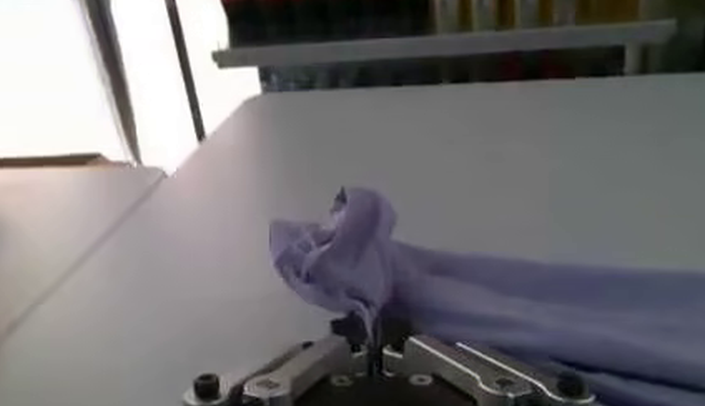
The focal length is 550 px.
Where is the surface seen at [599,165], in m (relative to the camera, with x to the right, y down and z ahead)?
(0.179, -0.027, 0.402)

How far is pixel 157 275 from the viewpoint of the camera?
339mm

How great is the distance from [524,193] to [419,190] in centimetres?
7.2

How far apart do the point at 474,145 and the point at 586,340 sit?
231mm

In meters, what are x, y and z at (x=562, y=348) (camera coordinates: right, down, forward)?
(0.094, 0.065, 0.250)

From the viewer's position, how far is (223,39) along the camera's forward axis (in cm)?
117.1

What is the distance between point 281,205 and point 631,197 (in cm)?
23.6

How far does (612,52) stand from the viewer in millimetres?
1214

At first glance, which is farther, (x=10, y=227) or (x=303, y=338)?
(x=10, y=227)

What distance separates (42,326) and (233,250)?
4.62 inches

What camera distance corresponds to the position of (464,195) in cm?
38.6

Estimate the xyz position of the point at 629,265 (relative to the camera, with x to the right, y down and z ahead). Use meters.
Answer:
(0.151, 0.034, 0.303)

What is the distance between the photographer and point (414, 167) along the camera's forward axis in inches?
16.89

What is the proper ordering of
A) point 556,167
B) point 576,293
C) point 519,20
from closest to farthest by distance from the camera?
1. point 576,293
2. point 556,167
3. point 519,20

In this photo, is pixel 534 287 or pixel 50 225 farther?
pixel 50 225

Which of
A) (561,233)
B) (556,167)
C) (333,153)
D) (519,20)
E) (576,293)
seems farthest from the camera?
(519,20)

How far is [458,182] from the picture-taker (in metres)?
0.404

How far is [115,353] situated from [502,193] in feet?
0.858

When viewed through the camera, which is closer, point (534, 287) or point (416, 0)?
point (534, 287)

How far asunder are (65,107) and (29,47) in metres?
0.238

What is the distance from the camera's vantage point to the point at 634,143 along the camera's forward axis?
0.428 meters

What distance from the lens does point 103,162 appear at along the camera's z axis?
2056 mm

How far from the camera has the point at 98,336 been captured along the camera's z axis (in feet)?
0.968
